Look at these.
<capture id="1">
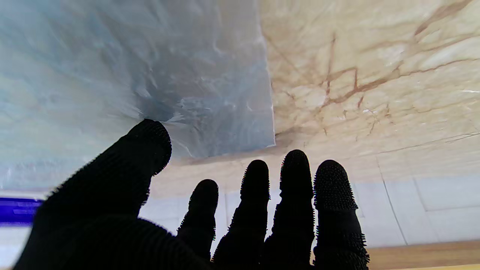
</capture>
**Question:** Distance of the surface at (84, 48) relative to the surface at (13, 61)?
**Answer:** approx. 3.0 cm

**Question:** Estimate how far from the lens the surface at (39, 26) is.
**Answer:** approx. 6.4 cm

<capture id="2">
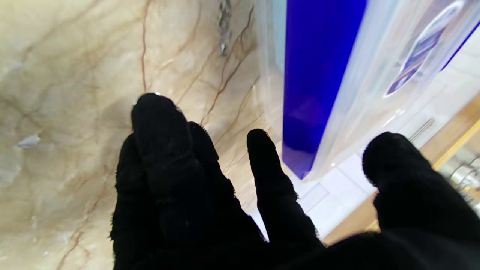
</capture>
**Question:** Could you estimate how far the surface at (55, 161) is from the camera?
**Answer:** approx. 11.1 cm

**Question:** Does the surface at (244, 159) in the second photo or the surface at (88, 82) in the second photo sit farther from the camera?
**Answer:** the surface at (244, 159) in the second photo

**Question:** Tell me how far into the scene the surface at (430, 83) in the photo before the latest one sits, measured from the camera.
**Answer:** approx. 10.3 cm

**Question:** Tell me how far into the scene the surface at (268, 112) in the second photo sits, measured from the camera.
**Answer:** approx. 20.5 cm

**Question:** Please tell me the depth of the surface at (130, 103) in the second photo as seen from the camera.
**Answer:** approx. 11.5 cm

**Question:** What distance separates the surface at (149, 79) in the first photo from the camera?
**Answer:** approx. 9.0 cm

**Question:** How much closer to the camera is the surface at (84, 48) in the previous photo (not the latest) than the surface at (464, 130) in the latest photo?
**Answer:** 30.6 cm

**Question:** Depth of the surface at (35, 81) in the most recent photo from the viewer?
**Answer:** approx. 8.4 cm

